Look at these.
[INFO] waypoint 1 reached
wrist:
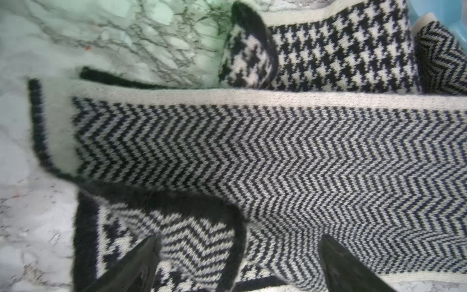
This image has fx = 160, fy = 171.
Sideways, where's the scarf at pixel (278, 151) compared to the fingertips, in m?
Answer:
0.046 metres right
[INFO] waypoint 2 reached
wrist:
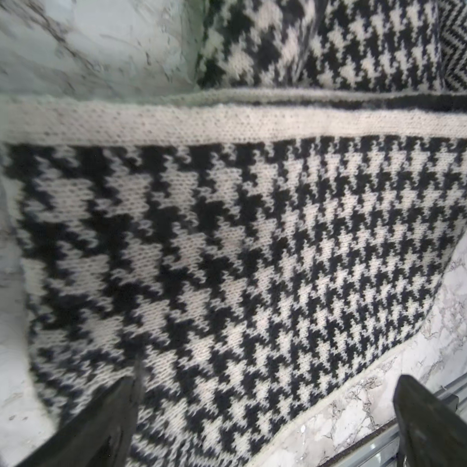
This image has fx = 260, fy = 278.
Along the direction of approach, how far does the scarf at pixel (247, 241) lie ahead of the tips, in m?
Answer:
0.068 metres
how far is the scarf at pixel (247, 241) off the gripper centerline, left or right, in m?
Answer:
0.008 metres left
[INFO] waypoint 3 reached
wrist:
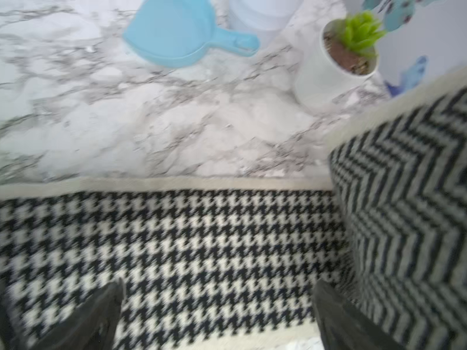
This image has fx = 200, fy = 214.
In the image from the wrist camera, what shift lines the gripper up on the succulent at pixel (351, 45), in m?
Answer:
0.182 metres right; 0.117 metres up
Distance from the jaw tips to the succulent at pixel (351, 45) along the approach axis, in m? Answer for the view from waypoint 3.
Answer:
0.241 metres
